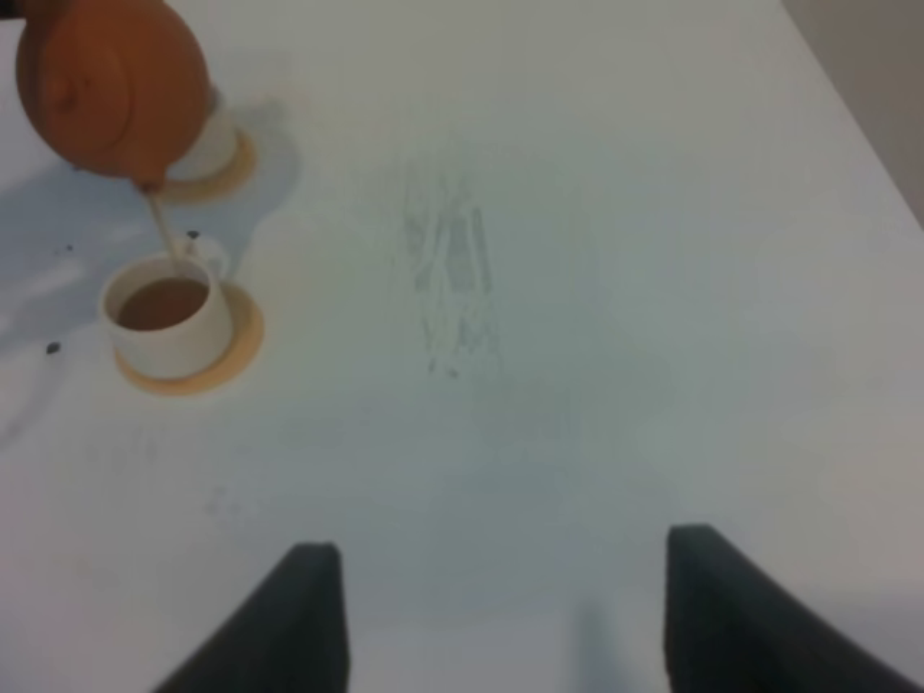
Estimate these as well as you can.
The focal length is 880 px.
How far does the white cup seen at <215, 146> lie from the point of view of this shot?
The distance between the lens and the white cup seen at <215, 146> is 51.6 cm.
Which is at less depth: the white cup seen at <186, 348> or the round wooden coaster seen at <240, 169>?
Comparing the white cup seen at <186, 348> and the round wooden coaster seen at <240, 169>, the smaller distance from the camera belongs to the white cup.
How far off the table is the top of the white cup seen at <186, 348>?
Measured up from the table, the highest point of the white cup seen at <186, 348> is at 4.2 cm.
